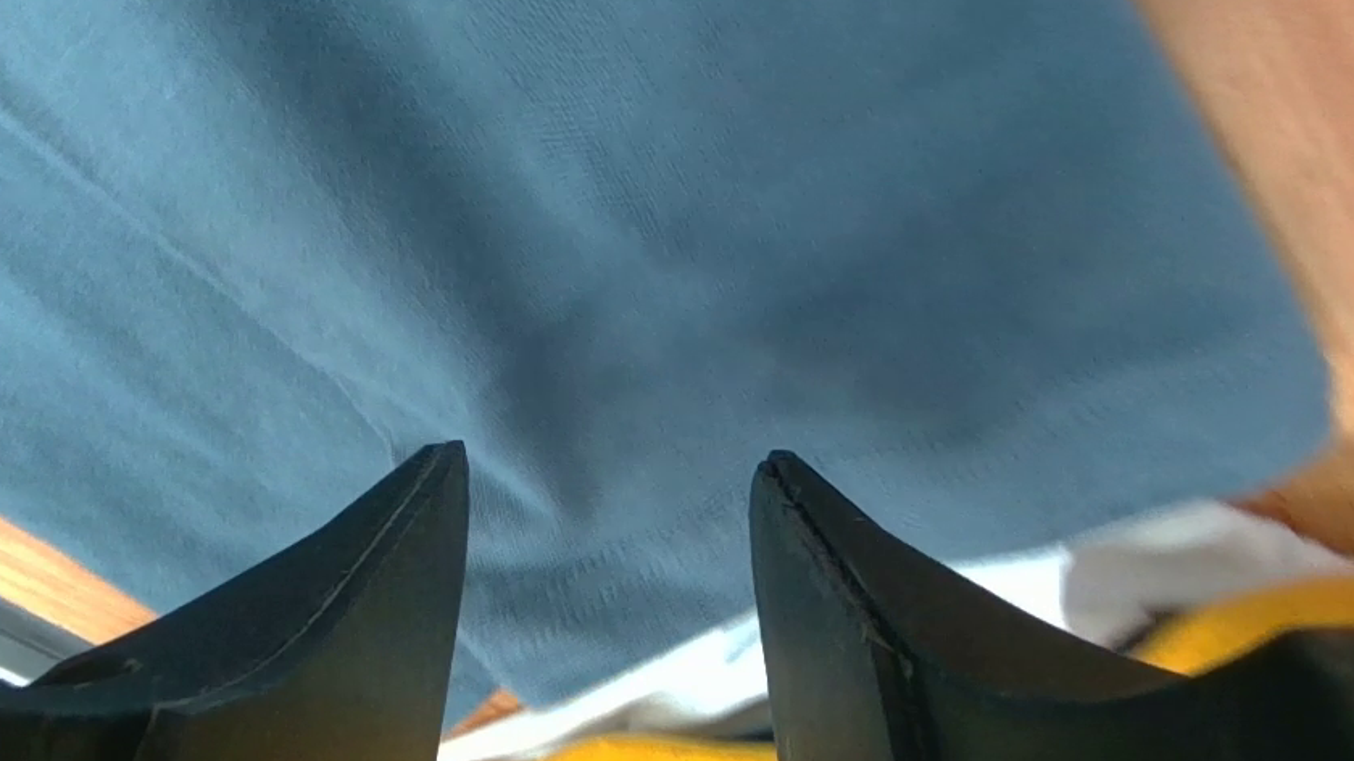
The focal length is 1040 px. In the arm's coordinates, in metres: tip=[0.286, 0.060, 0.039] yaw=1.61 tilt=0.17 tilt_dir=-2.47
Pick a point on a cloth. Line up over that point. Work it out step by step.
Cloth: at (237, 129)
Where the gripper would land: (622, 332)
Offset right in the image ≈ -0.057 m
Offset up in the image ≈ 0.035 m
Image right, in the arm's axes = (cos(yaw), sin(yaw)) = (cos(1.61), sin(1.61)) = (-0.039, 0.999)
Image up, in the arm's axes = (-sin(yaw), cos(yaw)) = (-0.999, -0.039)
Move = offset right × image right + offset up × image up = -0.057 × (-0.039, 0.999) + 0.035 × (-0.999, -0.039) = (-0.033, -0.058) m
Target = tip + move = (0.286, 0.060) + (-0.033, -0.058) = (0.253, 0.002) m
Distance to move = √((-0.033)² + (-0.058)²) = 0.067 m
Lined up before moving (within 0.02 m)? 0.067 ≥ 0.02, so no
